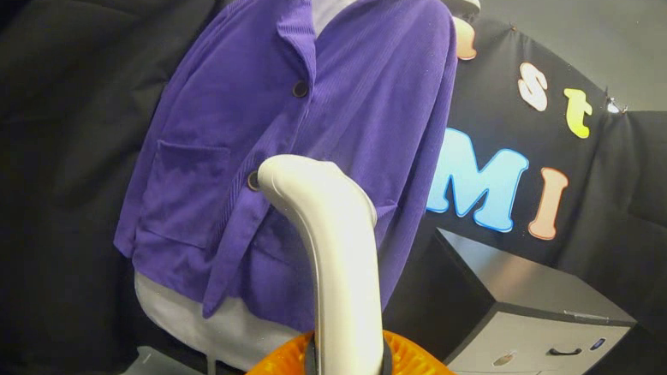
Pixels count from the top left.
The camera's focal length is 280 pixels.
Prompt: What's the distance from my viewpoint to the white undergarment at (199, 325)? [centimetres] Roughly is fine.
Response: 32 centimetres from the camera.

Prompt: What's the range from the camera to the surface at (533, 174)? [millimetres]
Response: 828 millimetres or so.

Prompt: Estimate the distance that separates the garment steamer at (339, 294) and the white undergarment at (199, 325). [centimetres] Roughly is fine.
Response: About 34 centimetres apart.

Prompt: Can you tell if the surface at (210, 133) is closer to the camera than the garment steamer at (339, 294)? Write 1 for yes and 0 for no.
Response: 0

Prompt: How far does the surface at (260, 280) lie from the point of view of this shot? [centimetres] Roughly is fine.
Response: It's roughly 30 centimetres from the lens.

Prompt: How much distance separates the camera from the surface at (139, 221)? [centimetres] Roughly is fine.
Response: 35 centimetres.

